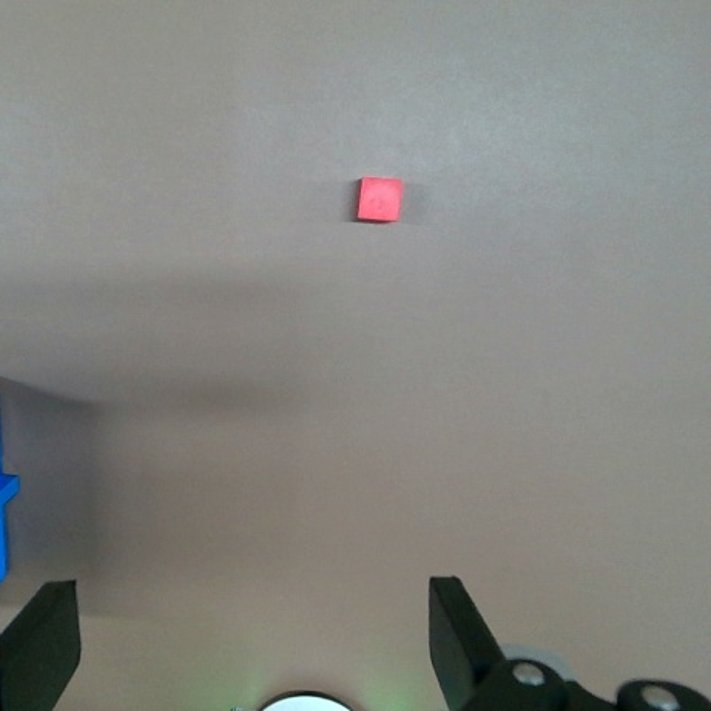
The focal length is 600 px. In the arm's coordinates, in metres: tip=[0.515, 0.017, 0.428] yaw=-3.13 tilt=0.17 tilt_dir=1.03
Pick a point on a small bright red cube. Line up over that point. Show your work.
Small bright red cube: pixel (380, 193)
Where the gripper would land: (317, 320)
Offset right in the picture ≈ 0.055 m
Offset up in the picture ≈ 0.116 m
Picture right, in the arm's axes = (cos(yaw), sin(yaw)) = (cos(-3.13), sin(-3.13)) = (-1.000, -0.012)
Picture up, in the arm's axes = (-sin(yaw), cos(yaw)) = (0.012, -1.000)
Move = offset right × picture right + offset up × picture up = 0.055 × (-1.000, -0.012) + 0.116 × (0.012, -1.000) = (-0.054, -0.117) m
Target = tip + move = (0.515, 0.017) + (-0.054, -0.117) = (0.461, -0.100) m
Length of the move = √((-0.054)² + (-0.117)²) = 0.129 m
Lined up before moving (within 0.02 m)? 0.129 ≥ 0.02, so no
